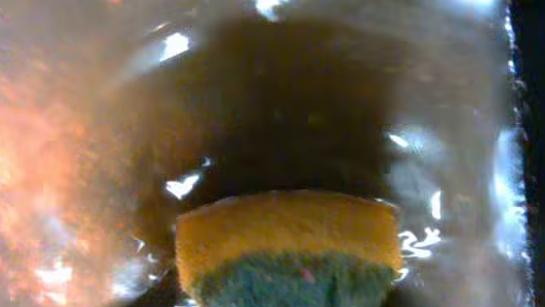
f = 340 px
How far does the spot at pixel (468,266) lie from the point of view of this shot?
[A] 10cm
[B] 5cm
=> [A]
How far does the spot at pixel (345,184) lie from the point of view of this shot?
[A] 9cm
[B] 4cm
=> [A]
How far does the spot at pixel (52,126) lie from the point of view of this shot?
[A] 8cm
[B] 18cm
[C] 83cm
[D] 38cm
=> [A]
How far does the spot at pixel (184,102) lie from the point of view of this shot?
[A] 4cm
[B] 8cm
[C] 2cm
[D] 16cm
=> [B]
